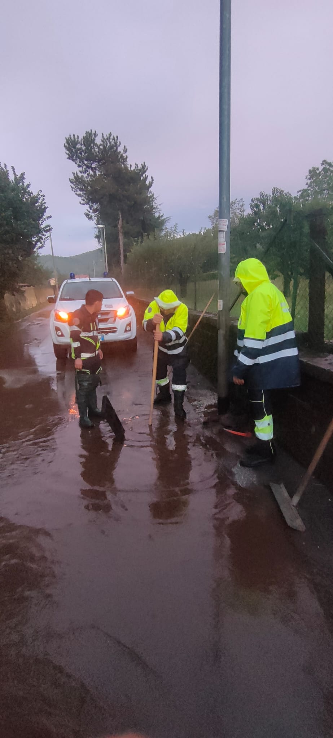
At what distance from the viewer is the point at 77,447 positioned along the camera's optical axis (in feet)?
16.0

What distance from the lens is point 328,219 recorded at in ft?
12.9

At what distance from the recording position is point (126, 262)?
34594 millimetres

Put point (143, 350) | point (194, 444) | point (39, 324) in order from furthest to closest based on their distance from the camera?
point (39, 324) > point (143, 350) > point (194, 444)

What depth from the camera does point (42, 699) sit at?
78.9 inches

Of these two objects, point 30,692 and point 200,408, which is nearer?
point 30,692

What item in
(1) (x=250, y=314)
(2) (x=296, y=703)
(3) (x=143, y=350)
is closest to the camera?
(2) (x=296, y=703)

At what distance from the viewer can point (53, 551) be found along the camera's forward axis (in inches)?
120

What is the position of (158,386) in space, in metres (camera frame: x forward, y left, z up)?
(6.21, 0.11, -0.24)

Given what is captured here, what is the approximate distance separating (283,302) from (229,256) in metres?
2.17

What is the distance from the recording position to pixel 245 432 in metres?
5.03

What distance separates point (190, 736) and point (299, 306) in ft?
12.2

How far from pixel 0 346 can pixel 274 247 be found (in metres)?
9.63

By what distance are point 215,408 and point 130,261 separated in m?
22.7

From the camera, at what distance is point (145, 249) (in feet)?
72.1

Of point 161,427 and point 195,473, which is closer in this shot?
point 195,473

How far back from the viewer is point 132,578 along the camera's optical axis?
2.74 meters

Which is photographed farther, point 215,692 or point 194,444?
point 194,444

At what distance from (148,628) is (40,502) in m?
1.69

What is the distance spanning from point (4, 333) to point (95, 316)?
38.9 ft

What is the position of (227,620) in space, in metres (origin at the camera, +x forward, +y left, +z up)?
(2.40, -0.33, -1.36)

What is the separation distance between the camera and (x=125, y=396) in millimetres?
6688

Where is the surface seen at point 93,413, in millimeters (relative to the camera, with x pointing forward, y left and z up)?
(5414, 891, -547)
